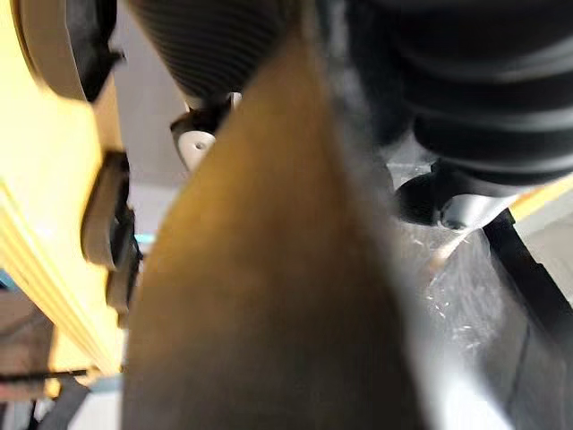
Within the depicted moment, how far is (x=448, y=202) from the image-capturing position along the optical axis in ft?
0.249

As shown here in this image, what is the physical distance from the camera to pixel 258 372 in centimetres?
4.5

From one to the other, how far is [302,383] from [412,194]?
6.7 cm

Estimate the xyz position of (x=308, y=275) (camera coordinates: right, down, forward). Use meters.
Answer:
(0.002, 0.009, 0.047)

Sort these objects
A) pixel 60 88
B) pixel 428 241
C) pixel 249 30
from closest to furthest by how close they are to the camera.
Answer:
pixel 249 30 → pixel 428 241 → pixel 60 88

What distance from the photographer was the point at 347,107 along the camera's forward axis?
5.2 centimetres

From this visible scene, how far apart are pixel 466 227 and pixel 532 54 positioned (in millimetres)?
54

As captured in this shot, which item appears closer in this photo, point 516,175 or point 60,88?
point 516,175

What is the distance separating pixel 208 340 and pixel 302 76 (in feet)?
0.177

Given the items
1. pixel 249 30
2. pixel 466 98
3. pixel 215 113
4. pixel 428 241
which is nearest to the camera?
pixel 466 98

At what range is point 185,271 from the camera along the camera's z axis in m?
0.056

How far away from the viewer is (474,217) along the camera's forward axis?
75 mm

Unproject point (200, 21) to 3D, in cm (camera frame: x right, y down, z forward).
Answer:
(-2.5, -5.5, 7.3)

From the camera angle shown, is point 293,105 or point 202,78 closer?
point 293,105

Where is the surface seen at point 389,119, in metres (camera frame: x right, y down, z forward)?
(0.022, -0.024, 0.062)

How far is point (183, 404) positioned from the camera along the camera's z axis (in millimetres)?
48

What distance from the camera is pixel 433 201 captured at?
8.2 centimetres

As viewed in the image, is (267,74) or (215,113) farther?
(215,113)

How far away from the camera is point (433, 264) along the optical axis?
0.117 m

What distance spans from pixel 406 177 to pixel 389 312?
0.198 feet

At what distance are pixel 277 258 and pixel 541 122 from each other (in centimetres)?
4.7

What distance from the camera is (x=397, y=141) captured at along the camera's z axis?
7.2 cm

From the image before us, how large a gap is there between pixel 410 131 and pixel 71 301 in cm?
56.3
